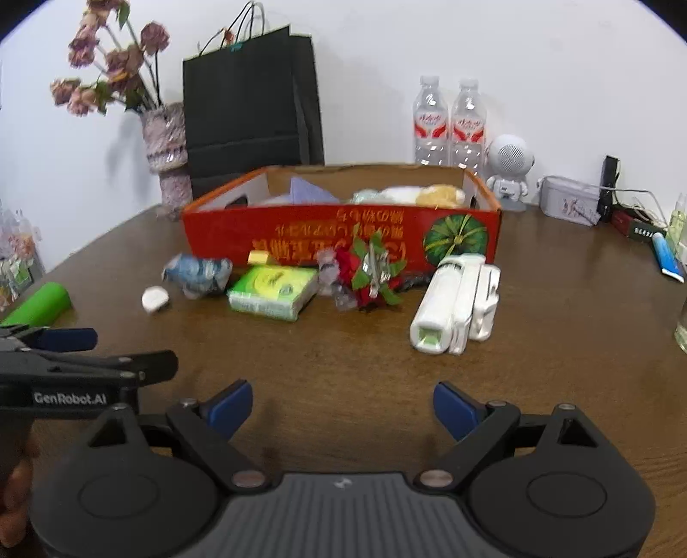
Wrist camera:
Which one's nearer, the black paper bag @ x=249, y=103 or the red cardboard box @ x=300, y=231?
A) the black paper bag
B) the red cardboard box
B
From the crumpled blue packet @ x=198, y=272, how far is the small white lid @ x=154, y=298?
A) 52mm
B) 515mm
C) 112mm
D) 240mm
A
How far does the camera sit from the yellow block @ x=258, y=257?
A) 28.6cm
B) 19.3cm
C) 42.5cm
A
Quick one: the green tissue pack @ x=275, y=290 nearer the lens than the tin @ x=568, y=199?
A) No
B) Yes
B
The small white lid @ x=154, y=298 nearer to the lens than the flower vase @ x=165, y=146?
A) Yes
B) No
A
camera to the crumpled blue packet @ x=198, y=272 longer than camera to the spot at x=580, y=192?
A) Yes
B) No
B
